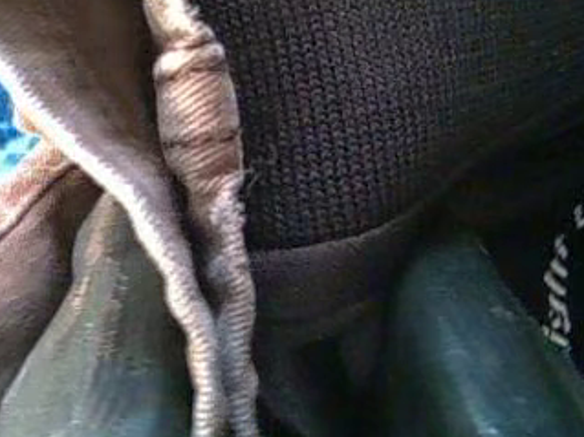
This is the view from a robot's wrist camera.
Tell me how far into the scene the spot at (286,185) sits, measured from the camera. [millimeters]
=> 69 millimeters
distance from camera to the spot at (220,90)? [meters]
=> 0.063 meters
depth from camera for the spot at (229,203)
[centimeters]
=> 6.4 centimeters
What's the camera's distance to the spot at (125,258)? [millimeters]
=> 68 millimeters
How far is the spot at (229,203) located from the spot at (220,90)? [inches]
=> 0.4 inches
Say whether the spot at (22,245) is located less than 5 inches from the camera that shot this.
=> yes
